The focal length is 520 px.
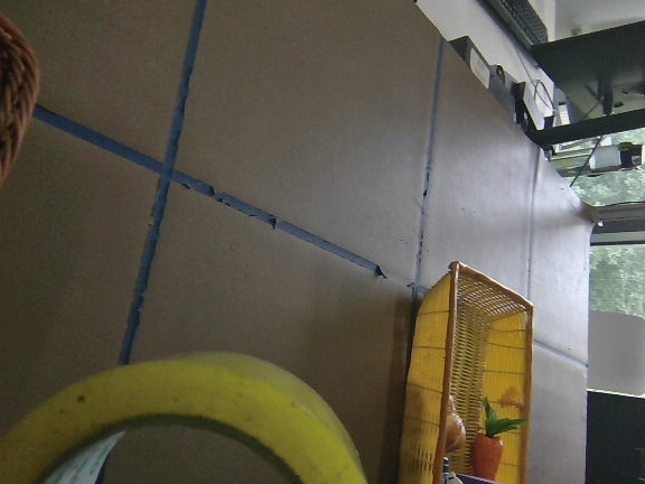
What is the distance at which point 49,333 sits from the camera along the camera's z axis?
0.351 m

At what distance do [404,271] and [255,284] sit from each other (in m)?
0.263

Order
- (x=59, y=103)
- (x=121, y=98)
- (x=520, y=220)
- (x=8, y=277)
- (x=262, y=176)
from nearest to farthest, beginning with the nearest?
(x=8, y=277)
(x=59, y=103)
(x=121, y=98)
(x=262, y=176)
(x=520, y=220)

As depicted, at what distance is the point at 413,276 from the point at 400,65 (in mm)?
286

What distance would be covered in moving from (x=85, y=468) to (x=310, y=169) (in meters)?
0.452

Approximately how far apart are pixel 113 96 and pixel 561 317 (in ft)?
3.528

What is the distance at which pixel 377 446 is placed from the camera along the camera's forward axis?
62.1cm

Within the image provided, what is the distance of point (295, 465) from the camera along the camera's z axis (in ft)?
0.429

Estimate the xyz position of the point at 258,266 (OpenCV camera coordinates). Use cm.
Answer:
(-6.2, 2.3, 49.8)

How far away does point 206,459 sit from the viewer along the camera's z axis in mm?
440

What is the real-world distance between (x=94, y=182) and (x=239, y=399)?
0.981ft

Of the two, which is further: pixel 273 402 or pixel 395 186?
pixel 395 186

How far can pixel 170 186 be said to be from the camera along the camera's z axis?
1.413ft

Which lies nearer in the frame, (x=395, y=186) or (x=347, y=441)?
(x=347, y=441)

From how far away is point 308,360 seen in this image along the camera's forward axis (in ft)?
1.779

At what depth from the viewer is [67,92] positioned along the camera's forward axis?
1.216 ft

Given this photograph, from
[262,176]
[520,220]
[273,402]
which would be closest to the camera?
[273,402]

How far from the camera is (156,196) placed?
1.378 feet

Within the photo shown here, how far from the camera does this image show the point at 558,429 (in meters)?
1.109

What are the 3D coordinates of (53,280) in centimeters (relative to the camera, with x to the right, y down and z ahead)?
(-18.6, 2.7, 35.5)

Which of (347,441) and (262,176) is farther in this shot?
(262,176)

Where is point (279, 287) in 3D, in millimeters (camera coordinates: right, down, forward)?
(-43, 45, 517)
